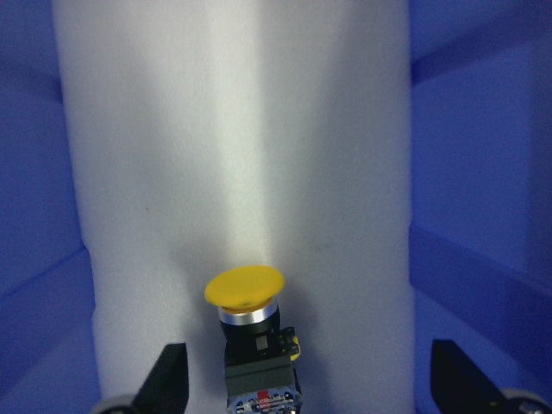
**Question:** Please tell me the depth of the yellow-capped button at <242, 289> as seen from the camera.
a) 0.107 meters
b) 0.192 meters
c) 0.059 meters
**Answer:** b)

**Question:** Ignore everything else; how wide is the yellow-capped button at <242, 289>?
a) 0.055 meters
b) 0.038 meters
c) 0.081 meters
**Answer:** b)

